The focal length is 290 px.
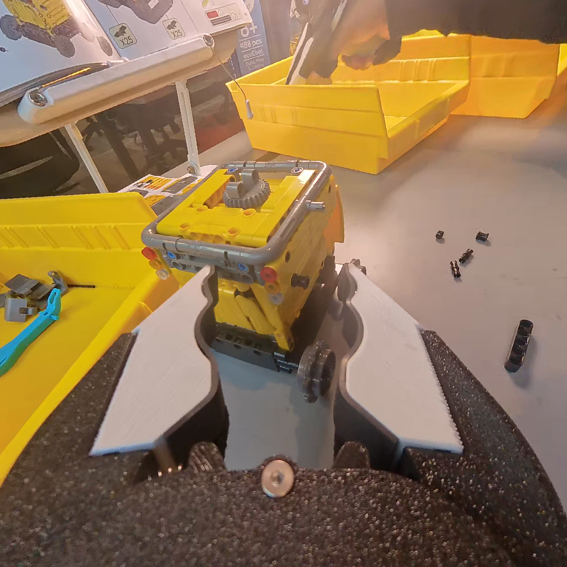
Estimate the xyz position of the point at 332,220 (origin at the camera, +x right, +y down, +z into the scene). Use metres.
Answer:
(0.033, -0.043, 0.197)

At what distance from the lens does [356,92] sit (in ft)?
1.06

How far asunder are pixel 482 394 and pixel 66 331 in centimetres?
33.4

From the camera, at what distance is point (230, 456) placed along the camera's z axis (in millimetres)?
174

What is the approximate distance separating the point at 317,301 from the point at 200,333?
12.8cm

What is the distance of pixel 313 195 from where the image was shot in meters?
0.16

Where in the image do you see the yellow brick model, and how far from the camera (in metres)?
(247, 250), 0.135 metres

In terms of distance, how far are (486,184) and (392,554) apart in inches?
15.00

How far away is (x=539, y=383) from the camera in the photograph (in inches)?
6.66

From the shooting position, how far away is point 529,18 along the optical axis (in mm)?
306

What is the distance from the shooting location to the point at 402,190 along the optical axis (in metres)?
0.35

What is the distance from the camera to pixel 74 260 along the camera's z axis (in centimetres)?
30.5

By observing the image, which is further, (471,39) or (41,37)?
(471,39)

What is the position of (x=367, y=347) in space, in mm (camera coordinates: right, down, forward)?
(25, 19, 85)

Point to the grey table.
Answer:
[499, 183]

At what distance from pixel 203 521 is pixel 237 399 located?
0.16 metres

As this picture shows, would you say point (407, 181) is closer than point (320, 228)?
No

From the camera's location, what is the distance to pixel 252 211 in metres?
0.16

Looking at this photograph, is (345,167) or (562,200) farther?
(345,167)
